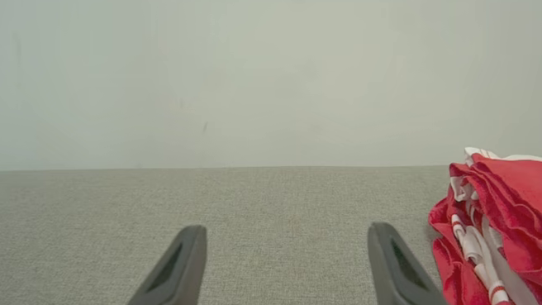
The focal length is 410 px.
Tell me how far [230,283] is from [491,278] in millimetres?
172

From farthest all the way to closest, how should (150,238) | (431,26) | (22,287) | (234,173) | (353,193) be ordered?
(431,26) > (234,173) > (353,193) > (150,238) > (22,287)

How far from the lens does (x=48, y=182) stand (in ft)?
1.51

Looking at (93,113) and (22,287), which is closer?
(22,287)

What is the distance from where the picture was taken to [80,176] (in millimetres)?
473

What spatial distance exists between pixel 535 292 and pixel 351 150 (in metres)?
0.47

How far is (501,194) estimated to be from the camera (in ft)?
0.80

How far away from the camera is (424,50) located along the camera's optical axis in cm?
61.0

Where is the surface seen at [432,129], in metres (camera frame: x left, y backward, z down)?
(-0.259, -0.644, -0.038)

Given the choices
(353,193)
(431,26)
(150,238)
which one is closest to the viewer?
(150,238)

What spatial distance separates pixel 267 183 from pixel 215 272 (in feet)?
0.53

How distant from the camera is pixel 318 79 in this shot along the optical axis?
63.5 centimetres

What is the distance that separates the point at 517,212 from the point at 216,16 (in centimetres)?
50.5

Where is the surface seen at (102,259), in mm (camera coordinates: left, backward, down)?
(130, -309, 82)

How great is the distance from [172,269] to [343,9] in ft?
1.89

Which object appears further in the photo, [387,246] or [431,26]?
[431,26]

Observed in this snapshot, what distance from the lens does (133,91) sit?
66.5cm

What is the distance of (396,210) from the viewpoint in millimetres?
362

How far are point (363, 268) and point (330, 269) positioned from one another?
0.96 inches

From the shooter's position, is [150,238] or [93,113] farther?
[93,113]

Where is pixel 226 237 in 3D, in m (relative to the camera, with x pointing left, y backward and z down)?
(0.036, -0.327, 0.069)

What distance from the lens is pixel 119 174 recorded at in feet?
1.56

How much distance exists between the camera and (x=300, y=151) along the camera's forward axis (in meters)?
0.67
